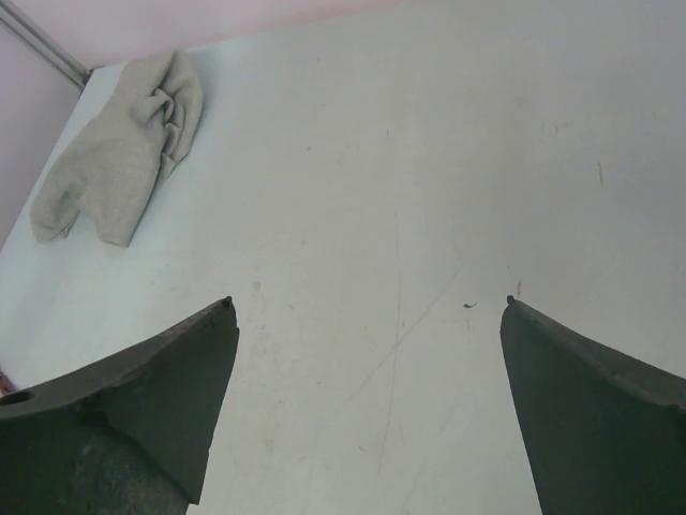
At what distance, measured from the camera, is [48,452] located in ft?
0.21

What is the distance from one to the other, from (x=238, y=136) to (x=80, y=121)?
38.1 cm

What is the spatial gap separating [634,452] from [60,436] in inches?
3.44

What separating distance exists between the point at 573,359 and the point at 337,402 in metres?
0.36

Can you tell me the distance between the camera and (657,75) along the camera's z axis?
44.0 cm

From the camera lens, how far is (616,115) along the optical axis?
440 mm

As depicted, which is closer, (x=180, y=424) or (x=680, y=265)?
(x=180, y=424)

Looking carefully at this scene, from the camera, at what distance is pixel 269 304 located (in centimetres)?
50.6

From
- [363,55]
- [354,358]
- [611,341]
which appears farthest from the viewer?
[363,55]

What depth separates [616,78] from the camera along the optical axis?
1.498 feet

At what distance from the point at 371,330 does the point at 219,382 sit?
1.050 ft

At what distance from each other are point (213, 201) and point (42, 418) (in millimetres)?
567

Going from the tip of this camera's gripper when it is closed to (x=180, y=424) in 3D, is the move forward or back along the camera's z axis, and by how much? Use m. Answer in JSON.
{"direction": "back", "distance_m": 0.041}

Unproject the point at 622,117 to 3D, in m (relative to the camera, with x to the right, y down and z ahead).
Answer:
(0.276, -0.138, 0.436)

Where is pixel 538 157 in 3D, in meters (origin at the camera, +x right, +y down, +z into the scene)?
(0.198, -0.101, 0.454)

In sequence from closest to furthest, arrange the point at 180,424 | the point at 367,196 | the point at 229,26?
the point at 180,424 < the point at 367,196 < the point at 229,26

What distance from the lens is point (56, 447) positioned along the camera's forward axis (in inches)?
2.62

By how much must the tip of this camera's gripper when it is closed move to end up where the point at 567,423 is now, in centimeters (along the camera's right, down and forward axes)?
(4.0, 1.9, -5.3)

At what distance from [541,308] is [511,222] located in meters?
0.09

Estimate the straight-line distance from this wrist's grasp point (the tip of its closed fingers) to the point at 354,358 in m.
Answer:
0.30

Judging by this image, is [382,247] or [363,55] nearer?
[382,247]

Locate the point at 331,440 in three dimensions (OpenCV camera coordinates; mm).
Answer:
(-10, 165, 418)

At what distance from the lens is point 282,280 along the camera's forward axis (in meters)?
0.51

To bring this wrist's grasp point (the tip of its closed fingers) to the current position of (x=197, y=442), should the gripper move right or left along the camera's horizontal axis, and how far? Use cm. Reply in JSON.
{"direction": "left", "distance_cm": 4.5}

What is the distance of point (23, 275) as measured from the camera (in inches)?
27.56

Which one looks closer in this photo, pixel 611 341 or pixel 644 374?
pixel 644 374

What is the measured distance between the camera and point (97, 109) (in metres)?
0.83
